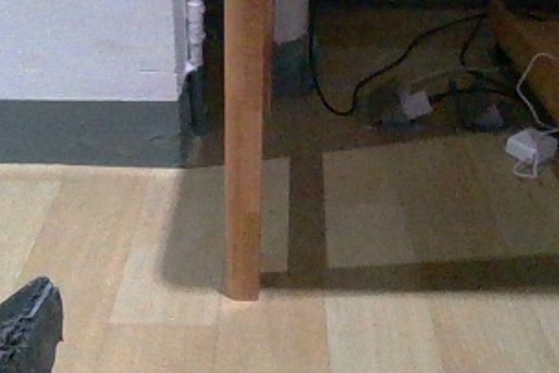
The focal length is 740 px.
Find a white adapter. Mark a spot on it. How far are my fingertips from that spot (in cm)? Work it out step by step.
Where the fingertips would meet: at (350, 312), depth ~ 10.2 cm
White adapter: at (530, 146), depth ~ 108.8 cm
Ahead = object depth - fingertip depth = 108.8 - 10.2 = 98.6 cm
Right of the fingertips ~ 35.3 cm
Down from the fingertips ~ -3.9 cm
Distance = sqrt(ahead**2 + right**2 + down**2) = sqrt(98.6**2 + 35.3**2 + (-3.9)**2) = 104.8 cm
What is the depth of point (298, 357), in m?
0.770
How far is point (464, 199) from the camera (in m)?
1.021
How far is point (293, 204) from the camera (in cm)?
99.6
